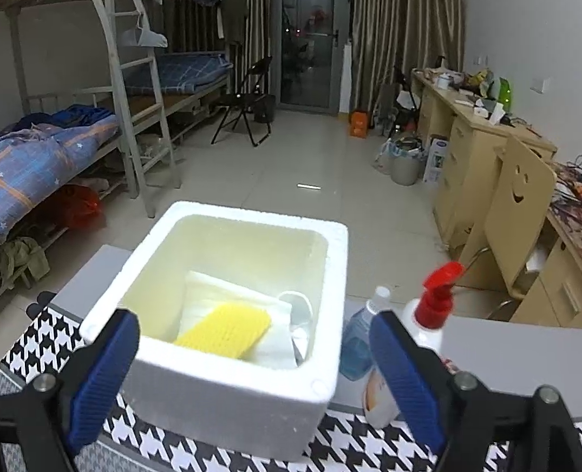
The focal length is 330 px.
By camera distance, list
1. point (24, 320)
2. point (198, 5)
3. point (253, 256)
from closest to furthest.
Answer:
point (253, 256), point (24, 320), point (198, 5)

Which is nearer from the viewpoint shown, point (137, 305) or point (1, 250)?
point (137, 305)

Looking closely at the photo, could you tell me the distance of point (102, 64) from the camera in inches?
95.43

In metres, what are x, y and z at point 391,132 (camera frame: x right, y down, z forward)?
(0.921, -0.917, 2.790)

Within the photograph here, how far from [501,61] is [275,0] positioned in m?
2.403

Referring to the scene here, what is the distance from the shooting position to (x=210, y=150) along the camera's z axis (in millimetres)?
2694

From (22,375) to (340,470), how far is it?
383mm

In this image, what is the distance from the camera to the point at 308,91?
359.4cm

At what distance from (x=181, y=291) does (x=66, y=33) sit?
113.51 inches

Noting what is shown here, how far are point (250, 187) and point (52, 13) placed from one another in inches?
86.04

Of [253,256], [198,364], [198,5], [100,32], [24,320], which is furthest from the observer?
[198,5]

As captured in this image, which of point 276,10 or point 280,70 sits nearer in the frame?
point 276,10

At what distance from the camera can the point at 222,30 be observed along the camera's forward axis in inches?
107.67

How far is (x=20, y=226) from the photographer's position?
1326 millimetres

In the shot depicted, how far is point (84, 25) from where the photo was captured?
203.2 centimetres

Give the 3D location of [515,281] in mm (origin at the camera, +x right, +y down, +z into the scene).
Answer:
(755, 158, 919)

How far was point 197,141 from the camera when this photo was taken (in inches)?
111.09

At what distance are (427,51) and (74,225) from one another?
350.4cm

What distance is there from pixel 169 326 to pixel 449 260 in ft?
5.761

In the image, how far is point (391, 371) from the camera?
0.323 feet

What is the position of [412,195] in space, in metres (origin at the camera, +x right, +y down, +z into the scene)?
(0.884, -0.284, 2.276)

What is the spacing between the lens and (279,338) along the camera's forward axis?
0.321 meters

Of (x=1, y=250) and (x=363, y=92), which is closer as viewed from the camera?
(x=1, y=250)
